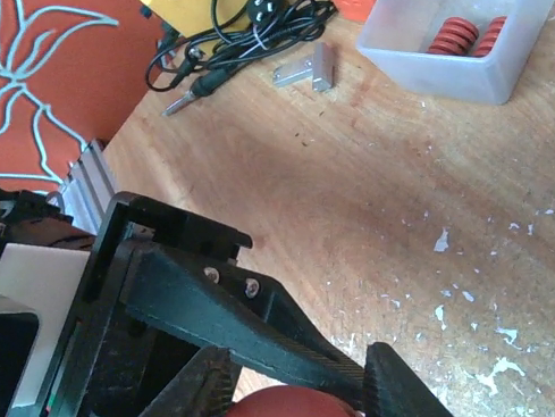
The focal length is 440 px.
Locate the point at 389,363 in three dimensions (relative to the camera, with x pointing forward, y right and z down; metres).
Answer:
(0.079, 0.020, 0.028)

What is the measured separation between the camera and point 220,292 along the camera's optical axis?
12.8cm

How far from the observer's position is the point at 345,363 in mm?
128

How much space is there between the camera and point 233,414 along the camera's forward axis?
0.273 ft

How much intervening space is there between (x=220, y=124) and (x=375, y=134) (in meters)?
0.207

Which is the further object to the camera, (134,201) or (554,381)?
(554,381)

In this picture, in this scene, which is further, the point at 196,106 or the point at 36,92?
the point at 36,92

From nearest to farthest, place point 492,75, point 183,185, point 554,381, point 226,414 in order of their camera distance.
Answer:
point 226,414 → point 554,381 → point 492,75 → point 183,185

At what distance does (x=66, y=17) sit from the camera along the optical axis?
23.45 inches

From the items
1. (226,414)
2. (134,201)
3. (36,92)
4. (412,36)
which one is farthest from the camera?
(36,92)

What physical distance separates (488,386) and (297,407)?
245 millimetres

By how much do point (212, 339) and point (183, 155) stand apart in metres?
0.450

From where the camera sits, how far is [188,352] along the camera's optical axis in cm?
16.2

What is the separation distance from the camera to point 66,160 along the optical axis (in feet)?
2.320

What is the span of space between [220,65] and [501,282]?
14.98 inches

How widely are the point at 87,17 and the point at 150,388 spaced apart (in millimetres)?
600

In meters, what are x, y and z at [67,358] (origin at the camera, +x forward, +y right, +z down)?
(0.143, -0.067, 0.048)

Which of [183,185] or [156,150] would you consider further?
[156,150]

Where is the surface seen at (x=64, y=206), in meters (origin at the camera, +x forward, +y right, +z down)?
(0.693, -0.330, -0.003)

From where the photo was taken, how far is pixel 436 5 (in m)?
0.385

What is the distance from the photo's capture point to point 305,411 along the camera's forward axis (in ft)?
0.260

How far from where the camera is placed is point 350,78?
42.5 centimetres

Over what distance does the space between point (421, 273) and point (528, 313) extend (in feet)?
0.247
